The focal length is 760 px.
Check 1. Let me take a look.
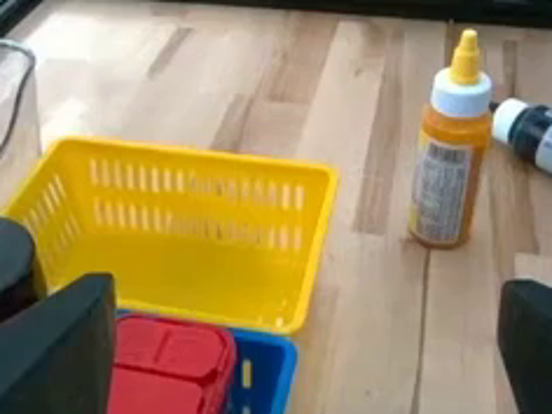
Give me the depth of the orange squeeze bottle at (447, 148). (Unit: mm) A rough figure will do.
379
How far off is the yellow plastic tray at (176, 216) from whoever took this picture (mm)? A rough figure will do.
410
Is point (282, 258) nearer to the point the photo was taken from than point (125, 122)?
yes
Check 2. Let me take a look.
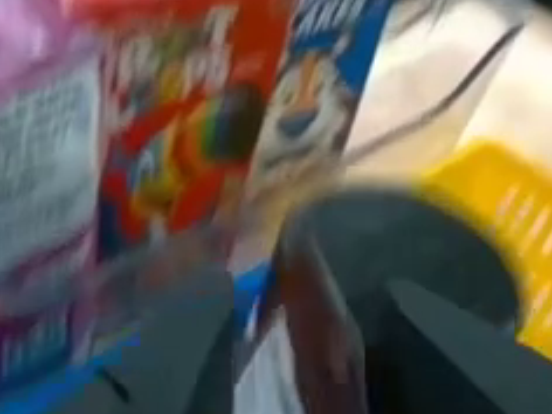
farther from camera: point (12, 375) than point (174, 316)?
yes
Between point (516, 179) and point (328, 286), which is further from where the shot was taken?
point (516, 179)
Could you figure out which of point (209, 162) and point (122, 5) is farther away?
point (209, 162)
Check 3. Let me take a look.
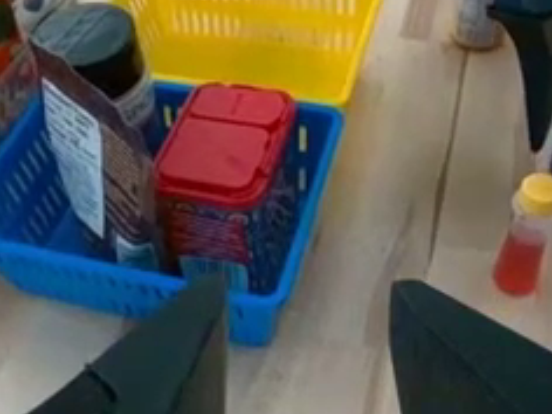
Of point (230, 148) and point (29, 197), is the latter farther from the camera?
yes
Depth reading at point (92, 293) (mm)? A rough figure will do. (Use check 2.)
177
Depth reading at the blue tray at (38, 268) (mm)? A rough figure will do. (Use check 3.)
327
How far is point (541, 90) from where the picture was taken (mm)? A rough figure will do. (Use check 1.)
545
